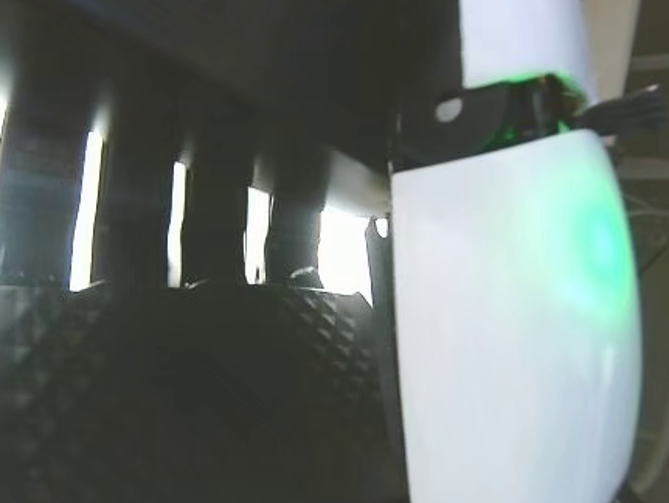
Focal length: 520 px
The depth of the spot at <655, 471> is 194.1 cm.
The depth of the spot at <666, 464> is 195.8 cm.
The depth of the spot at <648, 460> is 195.8 cm.
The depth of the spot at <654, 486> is 196.1 cm.
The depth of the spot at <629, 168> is 196.4 cm.
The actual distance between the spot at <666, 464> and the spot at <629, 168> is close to 114.6 cm.
